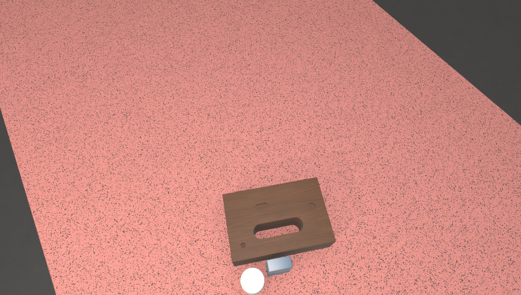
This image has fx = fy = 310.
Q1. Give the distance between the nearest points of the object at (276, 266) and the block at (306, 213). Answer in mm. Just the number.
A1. 9

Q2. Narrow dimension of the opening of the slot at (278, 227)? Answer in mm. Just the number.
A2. 25

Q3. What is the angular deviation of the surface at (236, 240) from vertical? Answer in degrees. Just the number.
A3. 90

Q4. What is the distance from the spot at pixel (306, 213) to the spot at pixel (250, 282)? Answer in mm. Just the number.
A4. 148

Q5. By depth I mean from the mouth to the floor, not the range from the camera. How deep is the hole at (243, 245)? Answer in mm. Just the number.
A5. 6

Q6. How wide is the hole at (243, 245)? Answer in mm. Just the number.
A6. 9

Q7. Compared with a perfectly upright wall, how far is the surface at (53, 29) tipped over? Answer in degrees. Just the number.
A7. 90

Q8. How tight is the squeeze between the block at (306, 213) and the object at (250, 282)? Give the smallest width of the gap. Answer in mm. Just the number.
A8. 13

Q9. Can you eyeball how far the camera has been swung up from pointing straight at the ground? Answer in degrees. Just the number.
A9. 27

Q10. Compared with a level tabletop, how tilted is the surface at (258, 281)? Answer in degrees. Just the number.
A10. 0

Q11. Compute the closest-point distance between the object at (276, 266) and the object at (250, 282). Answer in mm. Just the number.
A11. 8

